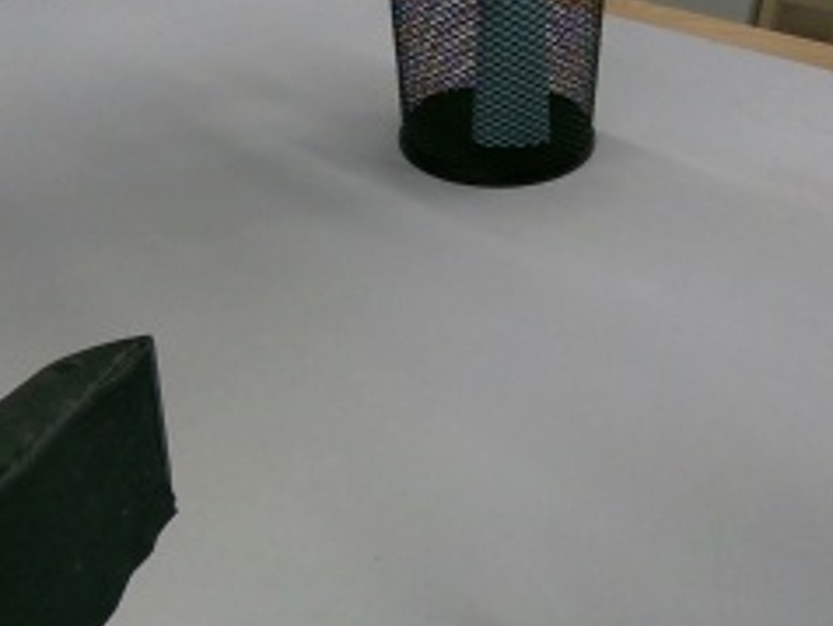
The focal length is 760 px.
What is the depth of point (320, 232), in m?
0.275
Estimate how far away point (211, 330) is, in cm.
23.5
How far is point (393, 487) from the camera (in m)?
0.187
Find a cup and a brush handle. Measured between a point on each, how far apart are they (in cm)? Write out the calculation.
Cup: at (439, 19), depth ~ 26.3 cm
Brush handle: at (509, 47), depth ~ 26.5 cm
Offset across the image ~ 2.6 cm
Depth offset = 26.5 - 26.3 = 0.2 cm
Straight-line distance = sqrt(offset across the image**2 + depth offset**2) = sqrt(2.6**2 + 0.2**2) = 2.6 cm
